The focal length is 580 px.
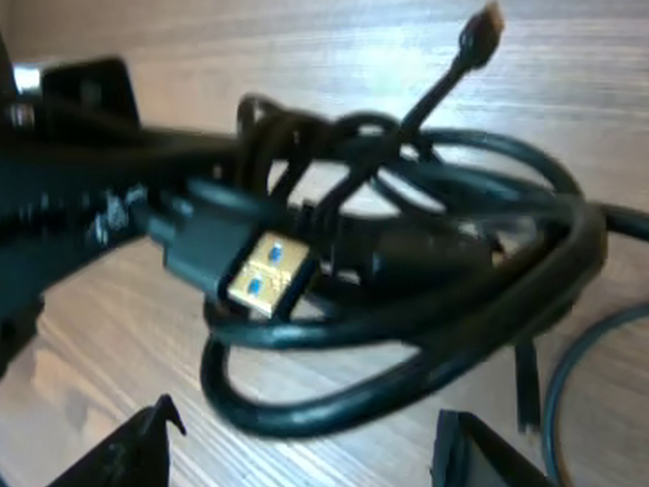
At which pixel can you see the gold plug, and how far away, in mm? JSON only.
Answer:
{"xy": [262, 277], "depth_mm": 125}

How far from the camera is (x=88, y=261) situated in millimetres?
136

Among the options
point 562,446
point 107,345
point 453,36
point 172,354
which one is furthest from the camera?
point 107,345

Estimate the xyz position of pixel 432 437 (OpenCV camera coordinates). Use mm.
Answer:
(61, 110, 334)

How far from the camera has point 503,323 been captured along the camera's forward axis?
4.29 inches

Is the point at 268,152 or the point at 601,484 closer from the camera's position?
the point at 268,152

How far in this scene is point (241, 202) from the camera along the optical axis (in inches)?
5.24

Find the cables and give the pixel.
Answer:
(389, 245)

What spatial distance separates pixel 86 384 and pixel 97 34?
0.36m

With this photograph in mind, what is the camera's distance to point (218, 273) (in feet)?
0.41

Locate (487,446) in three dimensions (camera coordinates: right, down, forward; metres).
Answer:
(0.022, 0.027, 0.079)

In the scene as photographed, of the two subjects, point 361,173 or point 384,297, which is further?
point 361,173

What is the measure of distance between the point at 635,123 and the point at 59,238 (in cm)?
25.3

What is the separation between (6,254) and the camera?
129mm

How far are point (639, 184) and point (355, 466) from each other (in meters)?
0.23

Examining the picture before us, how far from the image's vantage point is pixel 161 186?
135 mm

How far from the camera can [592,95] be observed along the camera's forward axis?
0.920 ft

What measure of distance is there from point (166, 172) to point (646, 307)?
22.9cm

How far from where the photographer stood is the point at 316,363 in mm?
389
